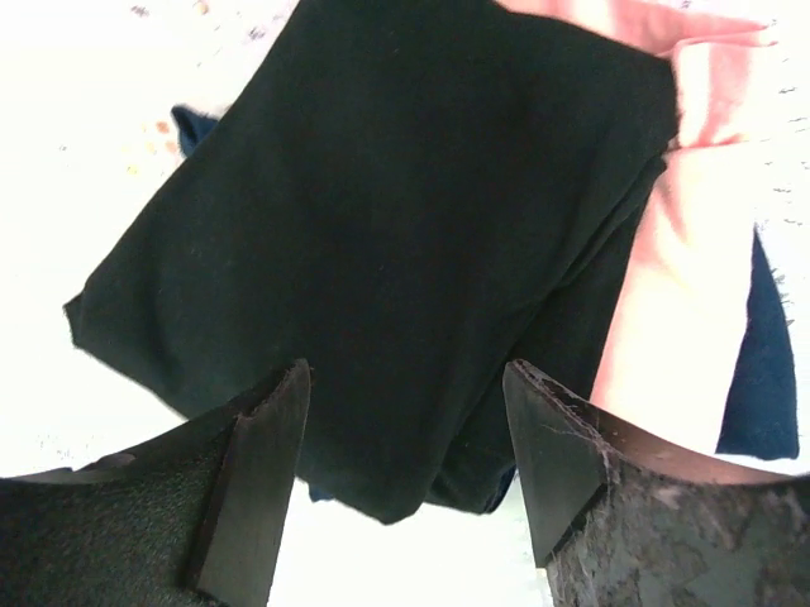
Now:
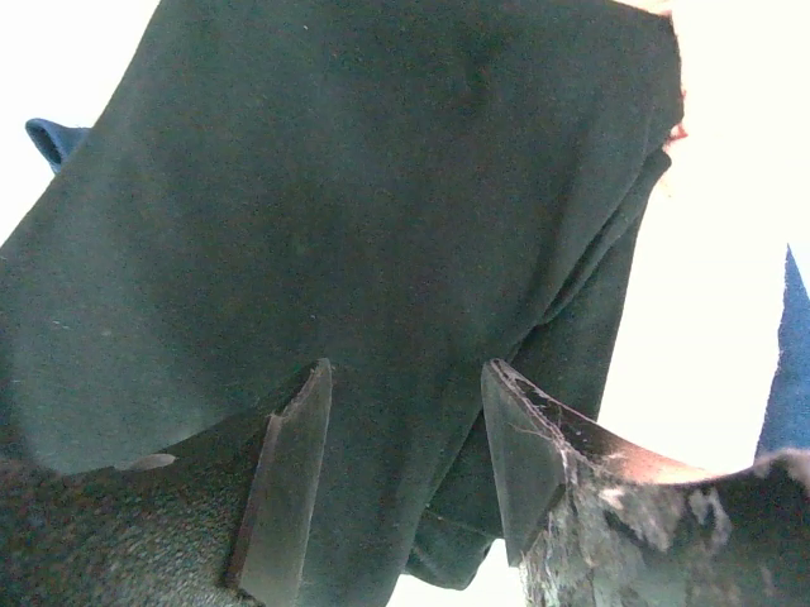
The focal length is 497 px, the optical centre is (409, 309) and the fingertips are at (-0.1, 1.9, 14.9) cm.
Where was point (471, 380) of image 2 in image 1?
[503, 330]
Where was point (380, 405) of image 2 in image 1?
[427, 342]
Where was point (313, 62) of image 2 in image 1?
[400, 77]
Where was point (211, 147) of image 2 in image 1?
[316, 133]
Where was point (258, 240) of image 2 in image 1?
[344, 205]
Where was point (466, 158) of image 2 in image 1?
[509, 152]
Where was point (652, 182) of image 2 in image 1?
[651, 181]
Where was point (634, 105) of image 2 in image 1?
[638, 122]
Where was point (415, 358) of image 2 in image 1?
[459, 307]
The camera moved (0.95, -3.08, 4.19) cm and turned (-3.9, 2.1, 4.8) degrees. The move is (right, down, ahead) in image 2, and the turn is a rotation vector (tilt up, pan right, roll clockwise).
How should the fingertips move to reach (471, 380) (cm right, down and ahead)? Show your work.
Same point in image 1: (503, 330)
Lens distortion: small
With the camera's turn undone = (503, 330) rotated by (3.9, -2.1, -4.8) degrees = (484, 289)
Disparity in y = 289 − 380 = -91 px
Pixels from centre = 289 − 309 = -20 px
Depth = (focal length × move down − pixels from centre × move ahead) / disparity = (497 × (-3.08) − (-20) × 4.19) / (-91) = (-1530.76 − (-83.8)) / (-91) = -1446.96 / (-91) = 15.9 cm
Right of the camera = (x − centre x) × depth / focal length = (471 − 409) × 15.9 / 497 = 2.0 cm
Down from the camera = (y − centre y) × depth / focal length = (380 − 309) × 15.9 / 497 = 2.3 cm
Offset = (right, down, depth) − fingertips = (2.0, 2.3, 15.9) − (-0.1, 1.9, 14.9) = (2.1, 0.4, 1.0) cm
Between the fingers? maybe
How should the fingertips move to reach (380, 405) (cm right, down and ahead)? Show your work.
Same point in image 1: (427, 342)
Lens distortion: small
With the camera's turn undone = (427, 342) rotated by (3.9, -2.1, -4.8) degrees = (410, 307)
Disparity in y = 307 − 405 = -98 px
Pixels from centre = 307 − 309 = -2 px
Depth = (focal length × move down − pixels from centre × move ahead) / disparity = (497 × (-3.08) − (-2) × 4.19) / (-98) = (-1530.76 − (-8.38)) / (-98) = -1522.38 / (-98) = 15.5 cm
Right of the camera = (x − centre x) × depth / focal length = (380 − 409) × 15.5 / 497 = -0.9 cm
Down from the camera = (y − centre y) × depth / focal length = (405 − 309) × 15.5 / 497 = 3.0 cm
Offset = (right, down, depth) − fingertips = (-0.9, 3.0, 15.5) − (-0.1, 1.9, 14.9) = (-0.8, 1.1, 0.6) cm
Between the fingers? maybe
